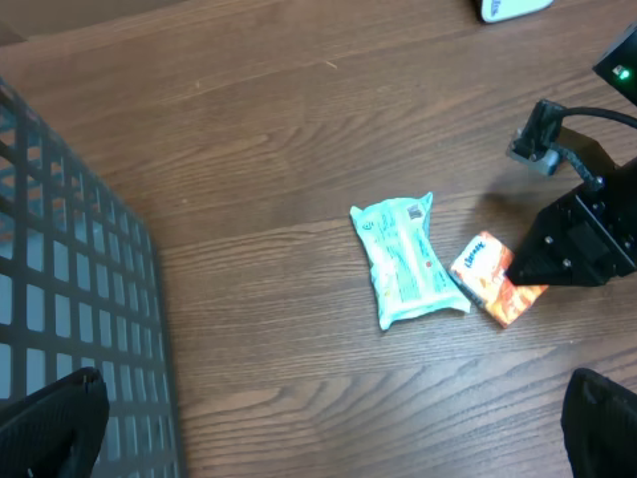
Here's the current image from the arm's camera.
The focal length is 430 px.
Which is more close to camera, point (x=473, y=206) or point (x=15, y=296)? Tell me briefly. Comparing how far point (x=473, y=206) and point (x=15, y=296) are from the camera, the nearer is point (x=15, y=296).
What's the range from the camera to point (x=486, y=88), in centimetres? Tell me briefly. The camera is separated from point (x=486, y=88) by 47.9 centimeters.
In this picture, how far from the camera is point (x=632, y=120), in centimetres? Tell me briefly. Measured from the camera, point (x=632, y=120) is 28.7 centimeters away.
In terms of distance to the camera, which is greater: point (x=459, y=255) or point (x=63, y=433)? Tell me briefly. Comparing point (x=63, y=433) and point (x=459, y=255), the more distant object is point (x=459, y=255).
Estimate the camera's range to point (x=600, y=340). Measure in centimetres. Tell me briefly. Seen from the camera, point (x=600, y=340) lies at a depth of 37.2 centimeters.
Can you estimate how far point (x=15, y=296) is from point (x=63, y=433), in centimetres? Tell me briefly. The distance separating point (x=63, y=433) and point (x=15, y=296) is roughly 18.4 centimeters.
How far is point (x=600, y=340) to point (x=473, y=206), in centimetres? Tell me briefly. The vector from point (x=600, y=340) to point (x=473, y=206) has a length of 16.6 centimeters.
